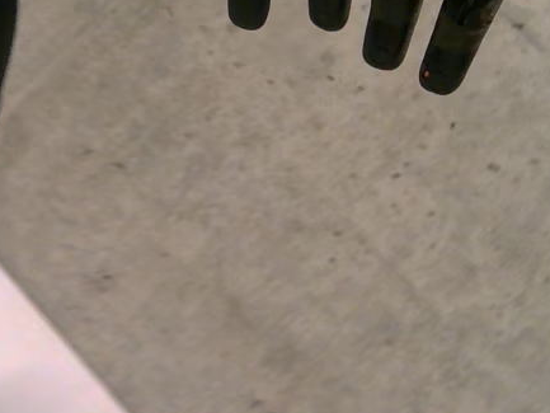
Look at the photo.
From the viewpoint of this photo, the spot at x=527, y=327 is five hundred twelve millimetres away.
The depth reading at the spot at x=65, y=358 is four hundred eighty-three millimetres.
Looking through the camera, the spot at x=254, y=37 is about five hundred twenty-four millimetres away.
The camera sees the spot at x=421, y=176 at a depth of five hundred eighteen millimetres.
